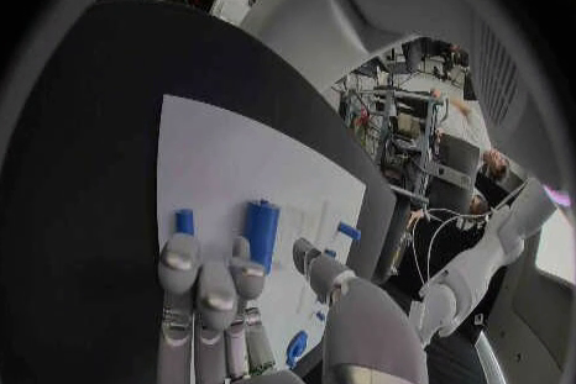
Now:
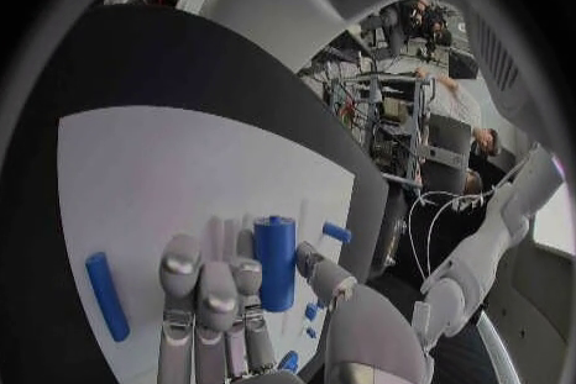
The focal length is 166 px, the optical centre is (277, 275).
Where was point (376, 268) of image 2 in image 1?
[380, 276]
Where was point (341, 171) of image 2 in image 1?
[354, 180]
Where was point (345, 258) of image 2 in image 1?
[354, 257]
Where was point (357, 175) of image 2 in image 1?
[368, 186]
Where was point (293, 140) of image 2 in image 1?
[320, 152]
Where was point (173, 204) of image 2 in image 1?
[236, 186]
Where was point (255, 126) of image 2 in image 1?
[295, 138]
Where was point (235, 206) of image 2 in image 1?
[276, 197]
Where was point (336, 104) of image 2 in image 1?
[352, 114]
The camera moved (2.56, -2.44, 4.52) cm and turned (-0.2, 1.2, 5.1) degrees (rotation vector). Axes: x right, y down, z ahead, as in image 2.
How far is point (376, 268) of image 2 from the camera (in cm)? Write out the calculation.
In image 1: (380, 276)
Lens distortion: too large to triangulate
Depth ≈ 122.7 cm
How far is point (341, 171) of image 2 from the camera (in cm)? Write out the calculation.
In image 1: (354, 180)
Lens distortion: too large to triangulate
Depth ≈ 24.2 cm
